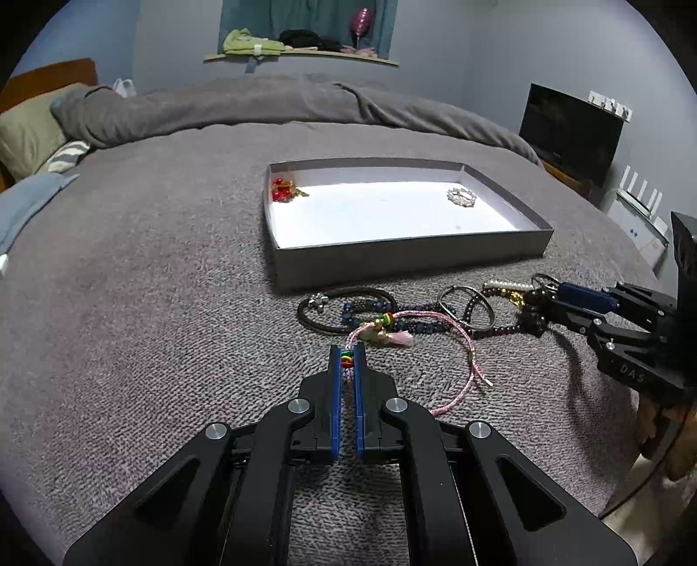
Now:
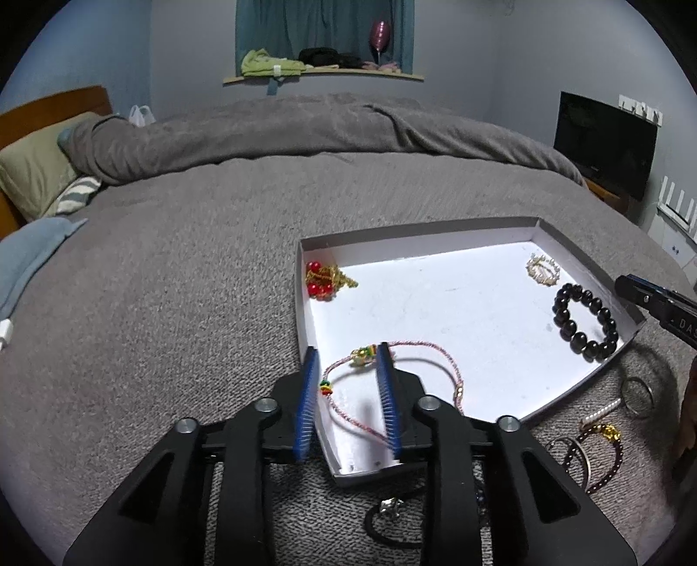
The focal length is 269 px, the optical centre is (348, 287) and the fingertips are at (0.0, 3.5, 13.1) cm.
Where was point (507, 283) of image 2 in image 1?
[429, 203]
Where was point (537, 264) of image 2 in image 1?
[458, 194]
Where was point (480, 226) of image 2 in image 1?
[413, 165]
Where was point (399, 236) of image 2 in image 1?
[347, 166]
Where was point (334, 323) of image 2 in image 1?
[291, 216]
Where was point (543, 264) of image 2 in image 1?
[462, 194]
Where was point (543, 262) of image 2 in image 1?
[462, 193]
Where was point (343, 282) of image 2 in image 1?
[298, 193]
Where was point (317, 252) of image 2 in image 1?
[282, 173]
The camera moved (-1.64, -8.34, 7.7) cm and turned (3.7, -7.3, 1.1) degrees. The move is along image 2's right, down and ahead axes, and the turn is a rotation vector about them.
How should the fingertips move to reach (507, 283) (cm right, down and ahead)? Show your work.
In image 1: (429, 203)
Lens distortion: too large to triangulate
Depth ~ 22.4 cm
Right of the camera ~ 15.1 cm
Down from the camera ~ -0.4 cm
From the fingertips = (right, down, depth) - fingertips = (15.1, -0.4, 22.4) - (0.0, 3.5, 13.1) = (15.1, -3.9, 9.3) cm
Would the fingertips close on that exact spot? no
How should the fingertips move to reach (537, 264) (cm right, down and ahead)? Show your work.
In image 1: (458, 194)
Lens distortion: too large to triangulate
Depth ~ 24.1 cm
Right of the camera ~ 20.7 cm
Down from the camera ~ -2.5 cm
From the fingertips = (right, down, depth) - fingertips = (20.7, -2.5, 24.1) - (0.0, 3.5, 13.1) = (20.7, -6.0, 11.0) cm
Would the fingertips close on that exact spot? no
